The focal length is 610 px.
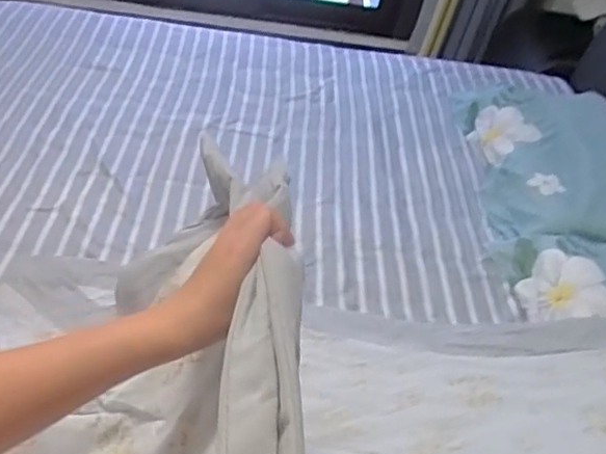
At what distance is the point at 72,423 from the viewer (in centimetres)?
60.3

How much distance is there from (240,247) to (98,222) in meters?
0.89

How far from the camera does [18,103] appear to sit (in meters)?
1.56

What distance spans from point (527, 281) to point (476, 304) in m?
0.12

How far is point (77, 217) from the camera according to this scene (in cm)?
122.8

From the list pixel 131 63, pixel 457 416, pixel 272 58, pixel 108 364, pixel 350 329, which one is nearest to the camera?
pixel 108 364

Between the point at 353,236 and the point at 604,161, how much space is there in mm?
645

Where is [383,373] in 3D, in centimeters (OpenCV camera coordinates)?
(13.3, 24.8, 105.7)

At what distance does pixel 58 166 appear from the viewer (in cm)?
136.0

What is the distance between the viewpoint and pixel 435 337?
1125 millimetres

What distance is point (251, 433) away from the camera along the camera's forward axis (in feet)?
1.20

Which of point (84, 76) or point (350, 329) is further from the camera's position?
point (84, 76)

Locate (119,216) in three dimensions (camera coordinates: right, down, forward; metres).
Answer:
(-0.399, -0.022, 1.282)

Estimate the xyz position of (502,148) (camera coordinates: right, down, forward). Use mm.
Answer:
(488, -196, 1577)

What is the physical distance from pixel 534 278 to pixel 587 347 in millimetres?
215

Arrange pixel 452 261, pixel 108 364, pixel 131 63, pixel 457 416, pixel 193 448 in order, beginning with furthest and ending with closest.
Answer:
pixel 131 63
pixel 452 261
pixel 457 416
pixel 193 448
pixel 108 364

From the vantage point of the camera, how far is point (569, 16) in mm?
2454

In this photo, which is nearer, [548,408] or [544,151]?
[548,408]

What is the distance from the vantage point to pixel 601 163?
4.995 ft

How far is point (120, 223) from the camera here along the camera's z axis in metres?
1.27

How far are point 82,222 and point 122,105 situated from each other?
1.538ft

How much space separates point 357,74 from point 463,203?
0.60 m

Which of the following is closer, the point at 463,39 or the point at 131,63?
the point at 131,63
